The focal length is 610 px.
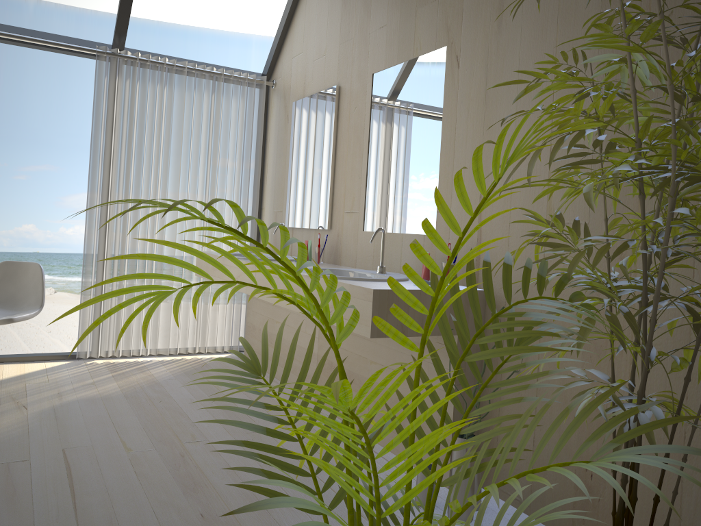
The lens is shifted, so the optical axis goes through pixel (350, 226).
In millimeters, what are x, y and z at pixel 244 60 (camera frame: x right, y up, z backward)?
(-2532, 3946, -14413)

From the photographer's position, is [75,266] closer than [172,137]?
No

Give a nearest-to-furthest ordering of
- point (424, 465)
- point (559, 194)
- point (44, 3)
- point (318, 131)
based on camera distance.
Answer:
point (424, 465)
point (559, 194)
point (318, 131)
point (44, 3)

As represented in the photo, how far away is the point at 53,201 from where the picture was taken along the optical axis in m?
13.2

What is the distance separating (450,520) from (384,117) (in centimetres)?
255

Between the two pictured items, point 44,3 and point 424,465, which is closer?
point 424,465

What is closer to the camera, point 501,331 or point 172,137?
point 501,331

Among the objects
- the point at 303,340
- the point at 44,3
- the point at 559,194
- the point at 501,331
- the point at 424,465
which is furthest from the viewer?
the point at 44,3

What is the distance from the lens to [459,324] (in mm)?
936

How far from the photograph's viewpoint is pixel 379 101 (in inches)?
128

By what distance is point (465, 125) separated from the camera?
260cm

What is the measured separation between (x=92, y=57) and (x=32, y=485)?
9.57 feet

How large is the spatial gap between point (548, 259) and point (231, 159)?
364 centimetres

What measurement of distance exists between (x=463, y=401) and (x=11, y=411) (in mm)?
2181

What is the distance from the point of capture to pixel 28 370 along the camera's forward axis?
3741 mm

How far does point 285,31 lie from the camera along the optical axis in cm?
442

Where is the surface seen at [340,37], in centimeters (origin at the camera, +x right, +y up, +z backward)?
(-6, 115, -368)

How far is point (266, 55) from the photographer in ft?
47.6

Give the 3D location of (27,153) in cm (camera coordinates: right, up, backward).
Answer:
(-691, 156, -1297)

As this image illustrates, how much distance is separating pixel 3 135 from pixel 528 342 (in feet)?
46.4

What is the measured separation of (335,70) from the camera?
371cm

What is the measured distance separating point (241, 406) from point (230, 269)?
0.80 meters

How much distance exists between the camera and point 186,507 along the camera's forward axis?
2073 millimetres
